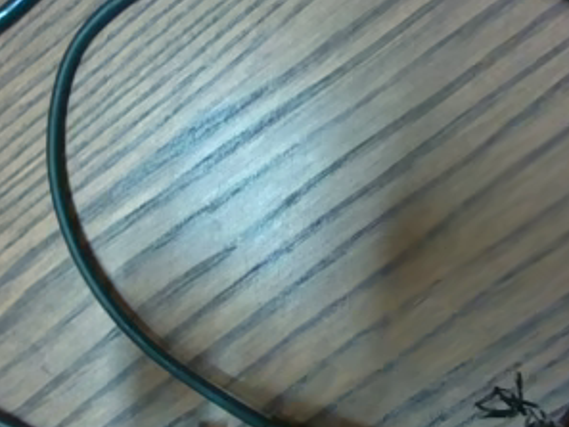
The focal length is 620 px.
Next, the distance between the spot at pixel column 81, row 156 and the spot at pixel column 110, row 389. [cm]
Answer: roughly 6.4 cm
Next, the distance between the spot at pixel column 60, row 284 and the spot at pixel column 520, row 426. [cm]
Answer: roughly 12.3 cm
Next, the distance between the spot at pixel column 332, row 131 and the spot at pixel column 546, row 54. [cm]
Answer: roughly 5.3 cm
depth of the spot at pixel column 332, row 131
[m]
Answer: I'd estimate 0.159 m.
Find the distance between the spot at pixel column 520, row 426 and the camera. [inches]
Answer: That's 6.1 in.
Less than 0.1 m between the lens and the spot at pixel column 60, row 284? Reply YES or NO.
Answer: NO
